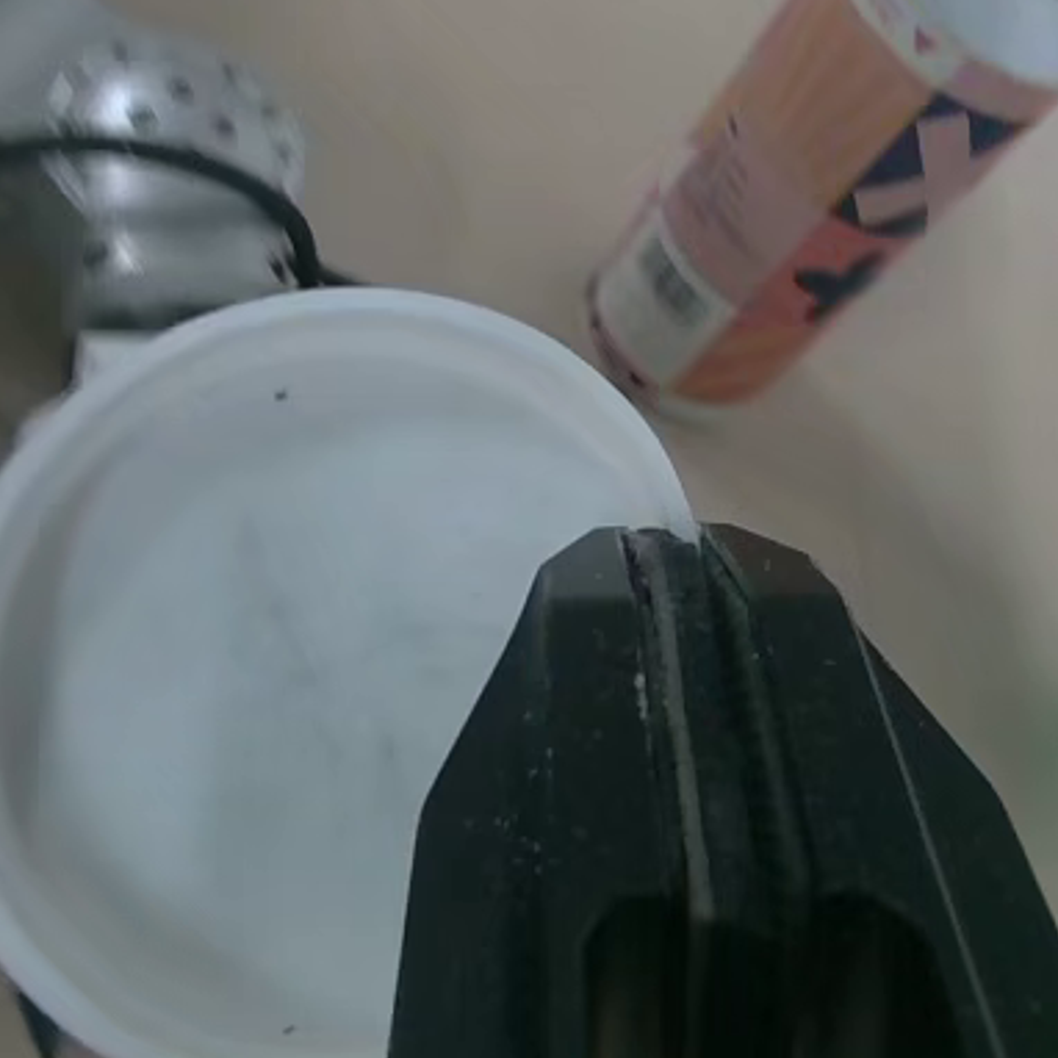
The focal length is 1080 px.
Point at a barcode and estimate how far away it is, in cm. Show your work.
Position in the image: (677, 294)
Edges: (646, 247), (696, 321)
Span in the image = √((696 - 646)² + (321 - 247)²) = 89 px
Physical span ≈ 2.6 cm
Distance from the camera = focal length · physical span / span in the image = 1080 · 2.6 / 89 = 31.6 cm
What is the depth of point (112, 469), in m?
0.105
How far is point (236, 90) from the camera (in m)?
0.238
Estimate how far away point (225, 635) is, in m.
0.110
